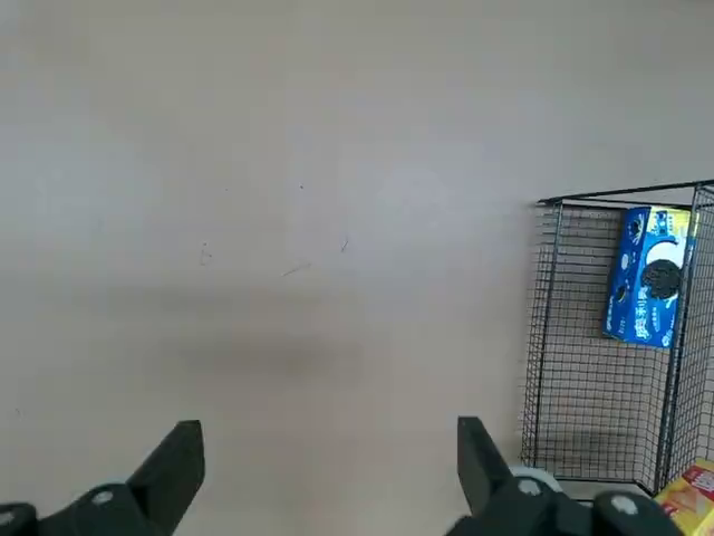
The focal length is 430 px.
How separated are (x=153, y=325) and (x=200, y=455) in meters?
0.521

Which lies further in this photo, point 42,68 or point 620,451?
point 620,451

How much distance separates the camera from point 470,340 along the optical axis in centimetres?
60.9

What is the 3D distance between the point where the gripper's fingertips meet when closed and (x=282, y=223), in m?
0.463

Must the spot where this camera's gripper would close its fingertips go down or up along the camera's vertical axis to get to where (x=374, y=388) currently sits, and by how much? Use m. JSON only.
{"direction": "down", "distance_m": 0.113}

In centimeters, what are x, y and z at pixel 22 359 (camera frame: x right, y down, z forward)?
(-47.6, 12.6, 60.7)

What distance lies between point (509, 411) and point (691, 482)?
228 mm

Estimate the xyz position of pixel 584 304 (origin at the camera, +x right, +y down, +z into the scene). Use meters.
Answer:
(0.316, 0.048, 0.602)

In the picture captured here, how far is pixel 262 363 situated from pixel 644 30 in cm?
68.6

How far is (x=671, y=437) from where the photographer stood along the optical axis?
1.481 feet

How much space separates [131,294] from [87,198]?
0.144m

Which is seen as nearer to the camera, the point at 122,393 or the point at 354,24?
the point at 354,24

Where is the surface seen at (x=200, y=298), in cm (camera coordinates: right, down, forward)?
(-22.1, 4.0, 60.1)

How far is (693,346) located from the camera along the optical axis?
59.5 cm

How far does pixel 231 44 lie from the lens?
57.2cm

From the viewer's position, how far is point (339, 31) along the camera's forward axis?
0.571m

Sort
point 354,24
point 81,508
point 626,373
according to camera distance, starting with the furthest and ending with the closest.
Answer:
point 626,373, point 354,24, point 81,508

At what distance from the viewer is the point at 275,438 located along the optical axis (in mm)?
619

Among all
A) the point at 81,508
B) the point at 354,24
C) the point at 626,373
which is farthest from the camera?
the point at 626,373

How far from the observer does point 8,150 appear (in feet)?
1.916

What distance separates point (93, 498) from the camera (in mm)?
95

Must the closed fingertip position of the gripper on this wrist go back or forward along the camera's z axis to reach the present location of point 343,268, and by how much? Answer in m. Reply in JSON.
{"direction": "forward", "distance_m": 0.443}

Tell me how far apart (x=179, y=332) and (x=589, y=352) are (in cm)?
58.0

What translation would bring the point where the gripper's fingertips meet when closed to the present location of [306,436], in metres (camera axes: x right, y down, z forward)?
(-0.067, 0.184, 0.463)

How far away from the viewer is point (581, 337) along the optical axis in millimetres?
605

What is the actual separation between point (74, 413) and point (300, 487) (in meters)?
0.342
